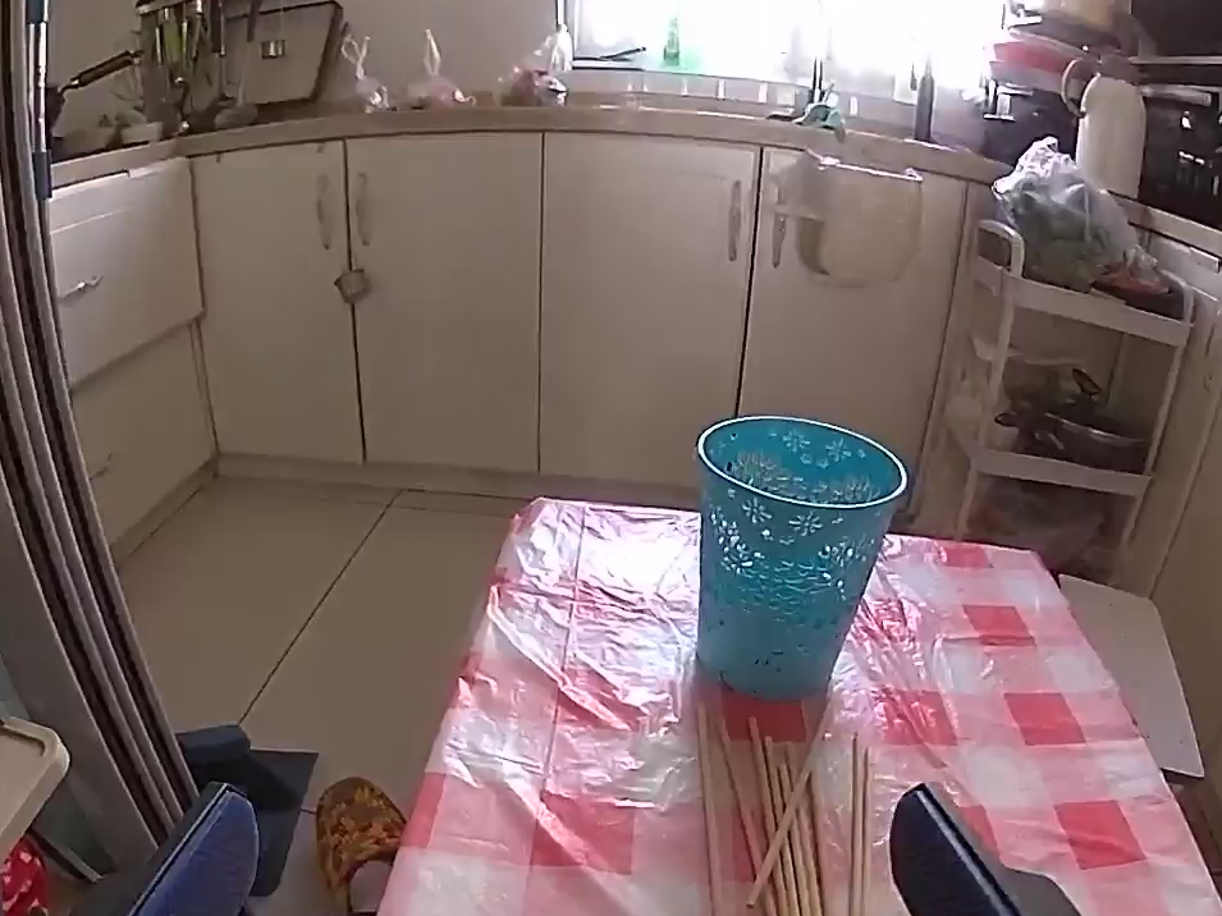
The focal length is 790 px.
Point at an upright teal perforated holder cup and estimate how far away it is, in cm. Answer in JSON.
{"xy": [792, 558], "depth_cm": 45.2}
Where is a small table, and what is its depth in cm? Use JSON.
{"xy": [522, 891], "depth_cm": 38.5}
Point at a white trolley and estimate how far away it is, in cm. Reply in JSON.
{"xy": [1070, 473], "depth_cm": 110.4}
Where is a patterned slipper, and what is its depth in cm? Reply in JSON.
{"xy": [356, 837], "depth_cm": 80.9}
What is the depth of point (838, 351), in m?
1.33
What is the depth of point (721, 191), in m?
1.22
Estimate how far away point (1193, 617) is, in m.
0.96
